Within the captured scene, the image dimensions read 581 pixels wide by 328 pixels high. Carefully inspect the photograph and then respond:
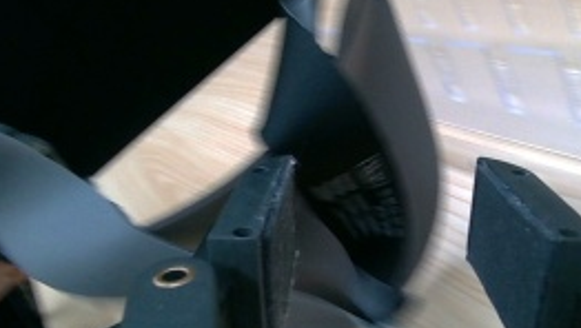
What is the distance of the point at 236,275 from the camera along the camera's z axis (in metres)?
0.074

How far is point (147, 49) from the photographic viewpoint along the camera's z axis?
2.904ft

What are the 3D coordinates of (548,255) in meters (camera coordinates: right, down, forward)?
(0.039, 0.014, 0.068)

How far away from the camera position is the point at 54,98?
2.843 ft

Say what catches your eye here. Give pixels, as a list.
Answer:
- band (375, 114)

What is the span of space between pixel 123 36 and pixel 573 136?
2.621 feet

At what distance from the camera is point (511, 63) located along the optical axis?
0.701 feet

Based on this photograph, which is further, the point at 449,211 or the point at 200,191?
the point at 200,191

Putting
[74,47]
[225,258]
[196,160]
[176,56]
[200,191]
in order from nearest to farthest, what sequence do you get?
[225,258] < [200,191] < [196,160] < [74,47] < [176,56]

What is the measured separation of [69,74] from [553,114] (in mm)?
823

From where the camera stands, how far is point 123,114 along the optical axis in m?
0.918

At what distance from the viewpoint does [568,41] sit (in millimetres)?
254

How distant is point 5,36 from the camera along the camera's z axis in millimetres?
803

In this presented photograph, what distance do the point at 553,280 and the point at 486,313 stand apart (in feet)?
0.465

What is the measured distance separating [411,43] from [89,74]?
0.738m

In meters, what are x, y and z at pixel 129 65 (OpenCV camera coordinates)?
(-0.282, -0.174, 0.886)

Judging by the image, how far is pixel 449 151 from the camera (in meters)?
0.277
